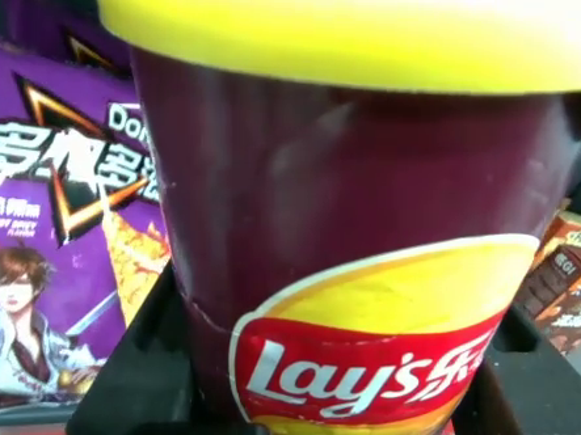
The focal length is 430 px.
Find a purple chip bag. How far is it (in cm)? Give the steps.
Position in the image: (51, 244)
Edge pixels: (8, 407), (64, 64)
Span in pixels = sqrt((64 - 8)**2 + (407 - 64)**2) = 348 px
True span ~ 20.7 cm
Depth = focal length * true span / span in pixels = 430 * 20.7 / 348 = 25.6 cm
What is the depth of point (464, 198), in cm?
5.0
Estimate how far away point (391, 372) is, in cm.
6.5
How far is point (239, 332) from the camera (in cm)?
6.6
